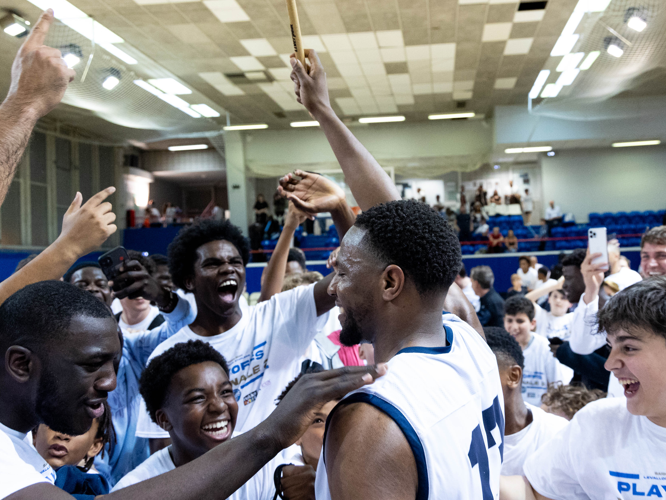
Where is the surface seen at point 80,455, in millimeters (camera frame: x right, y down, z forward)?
(-1021, 836, 2652)

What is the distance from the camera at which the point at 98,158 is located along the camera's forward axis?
18.2m

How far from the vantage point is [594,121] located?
15.5 m

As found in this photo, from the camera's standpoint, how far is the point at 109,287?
13.0 feet

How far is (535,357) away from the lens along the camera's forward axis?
4.37 m

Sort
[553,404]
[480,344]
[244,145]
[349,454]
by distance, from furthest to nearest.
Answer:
[244,145], [553,404], [480,344], [349,454]

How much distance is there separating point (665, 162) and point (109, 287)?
672 inches

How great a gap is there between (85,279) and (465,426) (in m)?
3.06

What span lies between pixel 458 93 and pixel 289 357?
12.7m

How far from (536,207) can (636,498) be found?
679 inches

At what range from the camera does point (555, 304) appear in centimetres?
619

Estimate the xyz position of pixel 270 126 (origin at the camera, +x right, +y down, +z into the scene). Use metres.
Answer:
(-1.71, -3.40, 17.25)

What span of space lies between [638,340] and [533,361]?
8.69 ft

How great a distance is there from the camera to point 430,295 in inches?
54.3

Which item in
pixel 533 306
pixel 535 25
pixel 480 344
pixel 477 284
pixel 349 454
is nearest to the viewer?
pixel 349 454

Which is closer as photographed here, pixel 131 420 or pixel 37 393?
pixel 37 393

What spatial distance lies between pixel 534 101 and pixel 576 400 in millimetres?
12765

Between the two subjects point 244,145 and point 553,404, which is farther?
point 244,145

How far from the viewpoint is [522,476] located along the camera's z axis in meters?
2.12

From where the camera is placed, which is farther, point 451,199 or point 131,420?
point 451,199

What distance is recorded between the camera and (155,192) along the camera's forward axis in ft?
74.0

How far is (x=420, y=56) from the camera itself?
38.5ft

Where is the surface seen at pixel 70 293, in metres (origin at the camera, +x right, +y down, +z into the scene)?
(-0.63, 0.10, 1.56)
